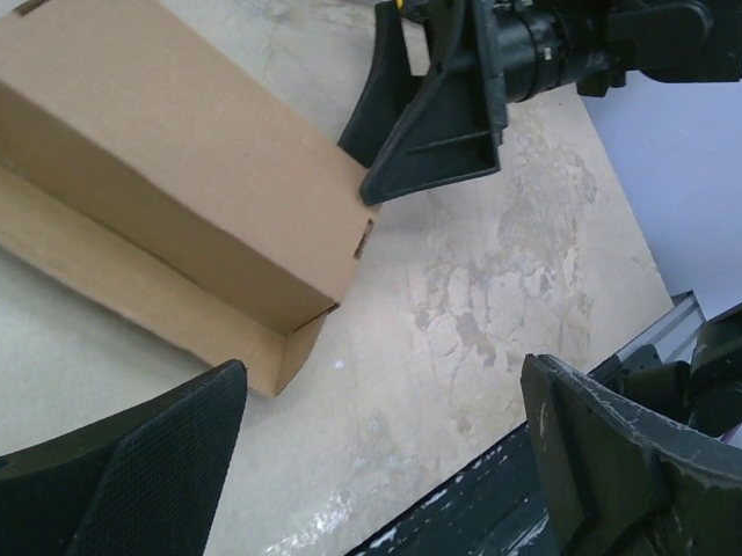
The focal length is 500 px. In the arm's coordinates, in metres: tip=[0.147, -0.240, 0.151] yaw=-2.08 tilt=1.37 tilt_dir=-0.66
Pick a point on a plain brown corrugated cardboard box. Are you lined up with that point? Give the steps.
Plain brown corrugated cardboard box: at (115, 155)
Where the gripper would land if it went straight down: (223, 434)
Error right in the image ≈ -0.082 m
Error up in the image ≈ 0.095 m
Image right, in the arm's axes = (cos(yaw), sin(yaw)) = (cos(-2.08), sin(-2.08)) = (-0.487, -0.873)
Image up, in the arm's axes = (-sin(yaw), cos(yaw)) = (0.873, -0.487)
Move = error right × image right + error up × image up = -0.082 × (-0.487, -0.873) + 0.095 × (0.873, -0.487) = (0.123, 0.025) m
Goal = tip + move = (0.147, -0.240) + (0.123, 0.025) = (0.270, -0.215) m
Length of the move = √(0.123² + 0.025²) = 0.126 m
Lined up (within 0.02 m)? 0.126 ≥ 0.02, so no
